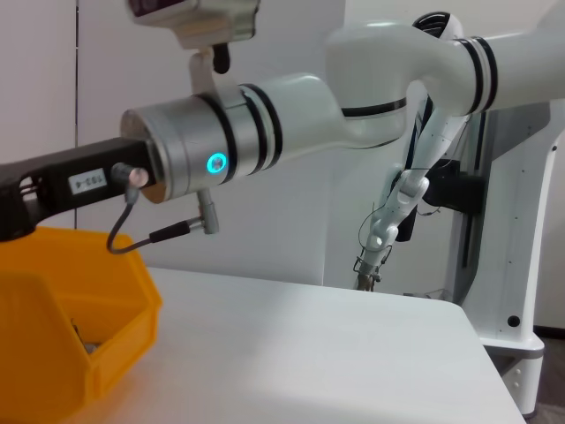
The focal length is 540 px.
### How far is the yellow trash can at pixel (71, 328) from where the picture was taken? (in feet) Round it.
Looking through the camera, the yellow trash can at pixel (71, 328) is about 1 ft away.

